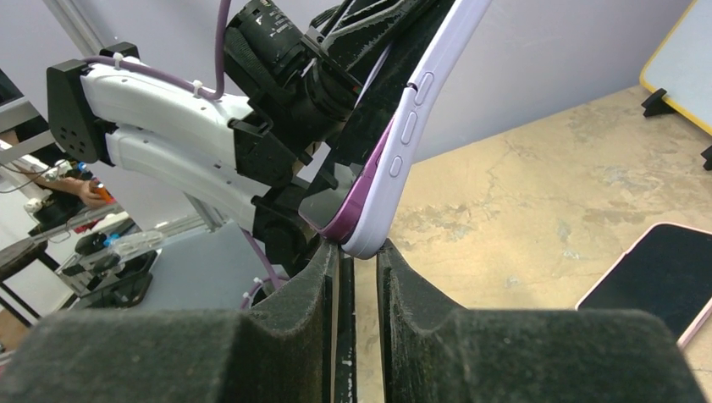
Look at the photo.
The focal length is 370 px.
[INFO] front-most of the surface at x=29, y=107, the surface at x=551, y=41: the surface at x=551, y=41
[INFO] front-most of the surface at x=409, y=159, the surface at x=614, y=242: the surface at x=409, y=159
[INFO] front-most of the surface at x=221, y=282, the surface at x=427, y=113: the surface at x=427, y=113
[INFO] the surface at x=664, y=204 camera distance: 15.3 in
